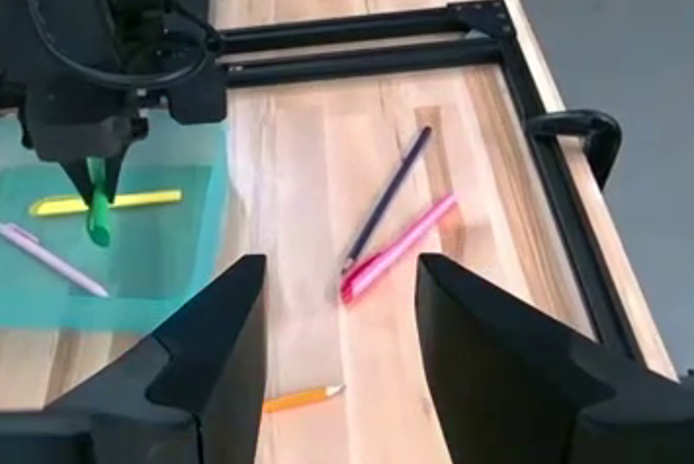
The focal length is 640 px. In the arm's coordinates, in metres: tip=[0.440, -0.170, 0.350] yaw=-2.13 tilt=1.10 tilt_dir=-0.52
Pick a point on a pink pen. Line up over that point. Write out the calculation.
Pink pen: pixel (366, 271)
Where the gripper would land: below the picture
Gap right in the picture ≈ 0.023 m
Gap up in the picture ≈ 0.225 m
Picture right, in the arm's axes = (cos(yaw), sin(yaw)) = (cos(-2.13), sin(-2.13)) = (-0.531, -0.848)
Picture up, in the arm's axes = (-sin(yaw), cos(yaw)) = (0.848, -0.531)
Move = gap right · picture right + gap up · picture up = 0.023 · (-0.531, -0.848) + 0.225 · (0.848, -0.531) = (0.179, -0.139) m
New position = tip + move = (0.440, -0.170) + (0.179, -0.139) = (0.619, -0.309) m
Distance to move = √(0.179² + (-0.139)²) = 0.227 m
Lined up before the move (within 0.02 m)? 0.227 ≥ 0.02, so no
